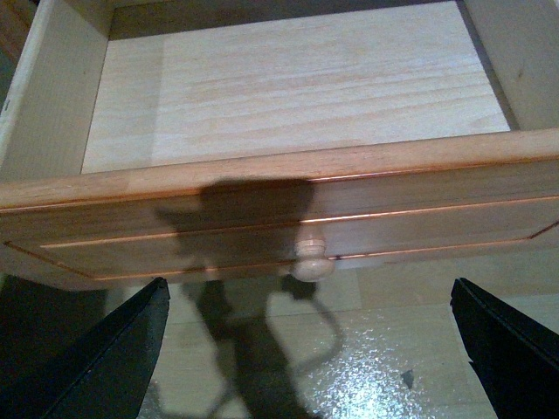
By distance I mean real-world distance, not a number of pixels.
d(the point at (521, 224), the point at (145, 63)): 12.5in
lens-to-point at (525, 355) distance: 2.9in
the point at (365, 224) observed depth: 6.5in
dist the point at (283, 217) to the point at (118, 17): 12.4in
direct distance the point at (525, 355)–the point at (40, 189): 6.2in
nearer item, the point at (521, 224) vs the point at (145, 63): the point at (521, 224)
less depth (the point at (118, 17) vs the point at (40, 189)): the point at (40, 189)
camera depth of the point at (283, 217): 6.0in
